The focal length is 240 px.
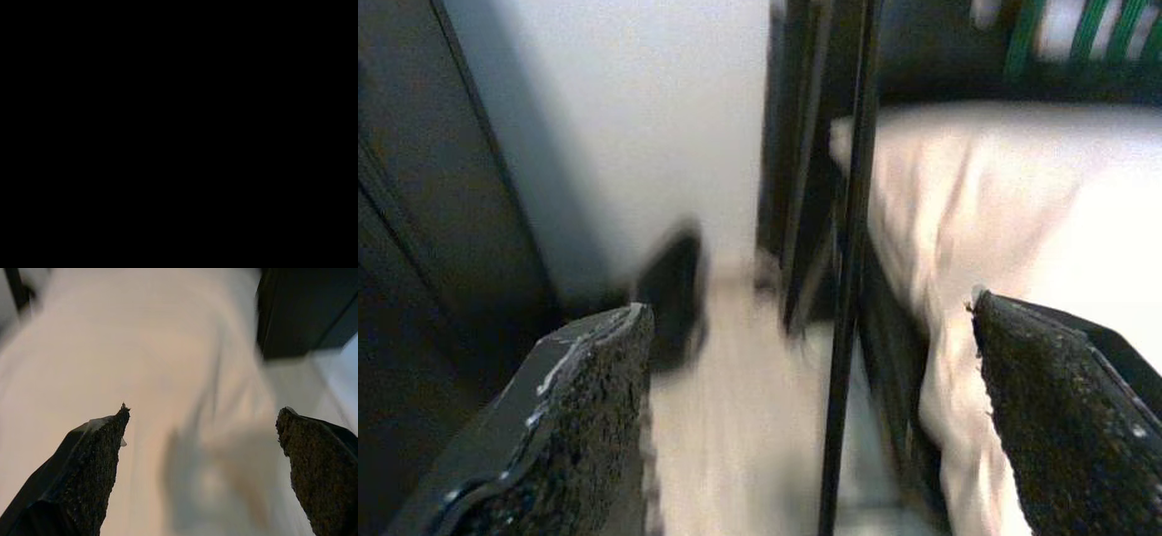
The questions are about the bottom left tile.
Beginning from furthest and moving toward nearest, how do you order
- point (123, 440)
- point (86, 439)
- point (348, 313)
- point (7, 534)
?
point (348, 313) → point (123, 440) → point (86, 439) → point (7, 534)

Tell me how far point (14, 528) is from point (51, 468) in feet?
0.05

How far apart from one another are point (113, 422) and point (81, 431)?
20 millimetres

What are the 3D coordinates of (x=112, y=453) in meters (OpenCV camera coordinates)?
(-0.026, 0.020, 0.095)

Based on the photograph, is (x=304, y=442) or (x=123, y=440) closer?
(x=304, y=442)

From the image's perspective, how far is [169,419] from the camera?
0.18 m

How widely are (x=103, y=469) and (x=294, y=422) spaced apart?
0.245ft

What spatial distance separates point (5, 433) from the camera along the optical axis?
18.0 centimetres

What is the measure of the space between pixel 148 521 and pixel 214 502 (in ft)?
0.16

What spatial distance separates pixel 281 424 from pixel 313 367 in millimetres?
981

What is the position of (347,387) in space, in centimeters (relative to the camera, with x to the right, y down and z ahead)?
(63.5, -5.4, 90.9)

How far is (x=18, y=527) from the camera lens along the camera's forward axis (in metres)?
0.06

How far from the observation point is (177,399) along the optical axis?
0.632ft

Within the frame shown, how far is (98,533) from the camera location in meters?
0.08

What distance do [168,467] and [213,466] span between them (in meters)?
0.03

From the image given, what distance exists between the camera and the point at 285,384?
2.957 feet

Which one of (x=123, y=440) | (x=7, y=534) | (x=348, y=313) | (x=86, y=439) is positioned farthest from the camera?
(x=348, y=313)

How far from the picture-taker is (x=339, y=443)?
0.07 m

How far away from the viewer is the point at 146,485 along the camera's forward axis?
15.5cm

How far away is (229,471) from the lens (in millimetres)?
178

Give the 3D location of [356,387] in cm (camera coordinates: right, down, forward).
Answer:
(67.2, -5.6, 91.3)

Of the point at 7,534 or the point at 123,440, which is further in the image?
the point at 123,440

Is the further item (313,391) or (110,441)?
(313,391)
